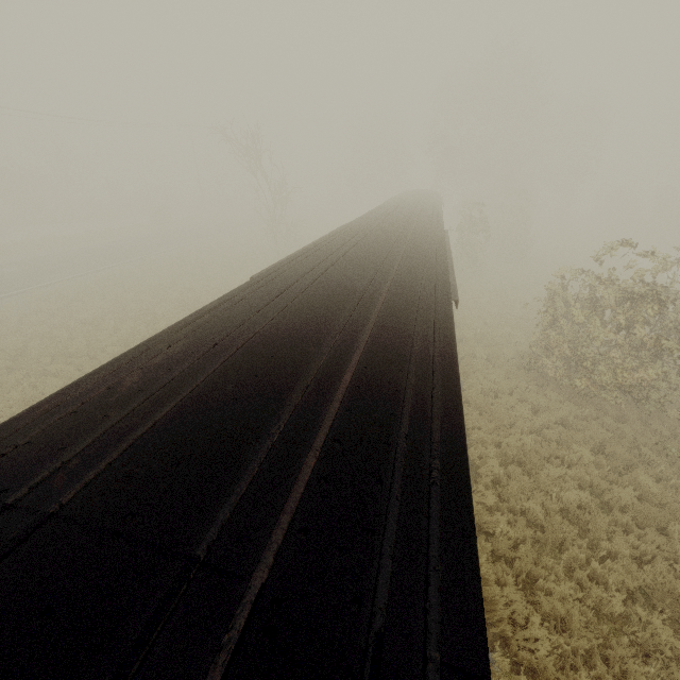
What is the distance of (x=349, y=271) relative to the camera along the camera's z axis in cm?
583

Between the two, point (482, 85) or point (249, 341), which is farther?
point (482, 85)

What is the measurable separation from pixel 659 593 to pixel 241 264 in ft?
84.6

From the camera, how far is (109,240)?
33438 mm

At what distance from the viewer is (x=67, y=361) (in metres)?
13.2

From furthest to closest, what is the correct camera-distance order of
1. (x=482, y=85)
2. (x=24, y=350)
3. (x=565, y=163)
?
(x=565, y=163) → (x=482, y=85) → (x=24, y=350)

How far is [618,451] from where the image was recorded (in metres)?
9.47

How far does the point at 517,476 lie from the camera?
360 inches

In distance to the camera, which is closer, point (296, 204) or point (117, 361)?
point (117, 361)

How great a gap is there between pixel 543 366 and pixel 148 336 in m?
16.5

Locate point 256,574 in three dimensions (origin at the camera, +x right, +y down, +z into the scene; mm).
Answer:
(-369, 1036, 1504)

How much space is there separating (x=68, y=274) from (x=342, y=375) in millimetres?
27350

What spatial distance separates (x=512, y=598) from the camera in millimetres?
6109

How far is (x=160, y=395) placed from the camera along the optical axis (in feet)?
8.71

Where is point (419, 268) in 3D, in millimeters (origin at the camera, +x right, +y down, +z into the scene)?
(1554, -1408, 6676)

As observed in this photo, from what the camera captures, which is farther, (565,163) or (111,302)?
(565,163)

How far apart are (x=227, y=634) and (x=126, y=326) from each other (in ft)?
54.5

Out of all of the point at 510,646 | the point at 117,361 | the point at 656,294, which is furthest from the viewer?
the point at 656,294

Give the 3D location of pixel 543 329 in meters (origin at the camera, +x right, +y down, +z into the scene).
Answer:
(7.37, -0.37, 12.31)

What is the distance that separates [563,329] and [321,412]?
12.6m
